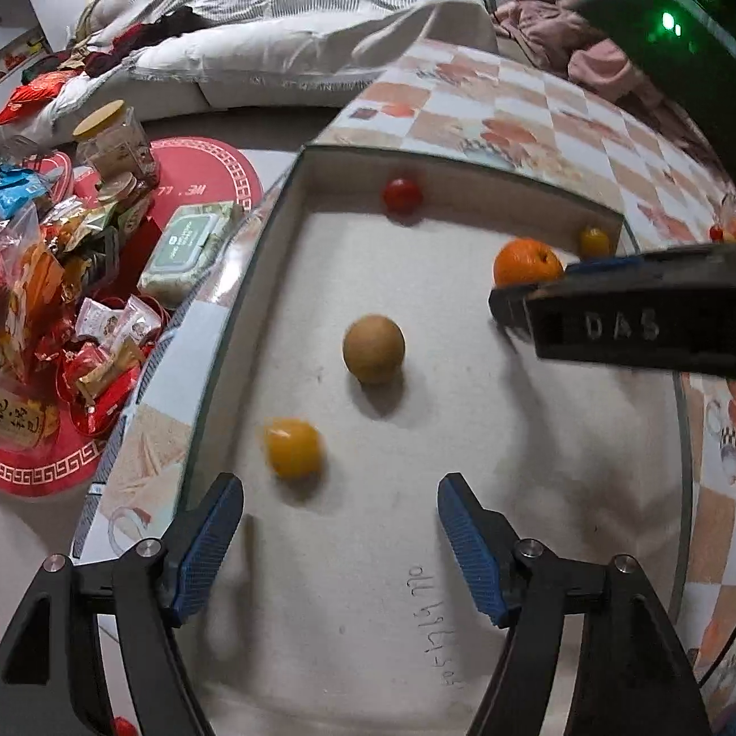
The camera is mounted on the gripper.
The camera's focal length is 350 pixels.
If this image were a map with north pointing up, which of the red tomato at (x=403, y=197) or the brown fruit at (x=372, y=343) would lie further north?
Answer:
The red tomato.
If pixel rows were numbered from the bottom of the photo upward, which of the red tomato at (x=403, y=197) or the yellow cherry tomato at (x=294, y=443) would sit on a lower-numbered row?
Answer:
The yellow cherry tomato.
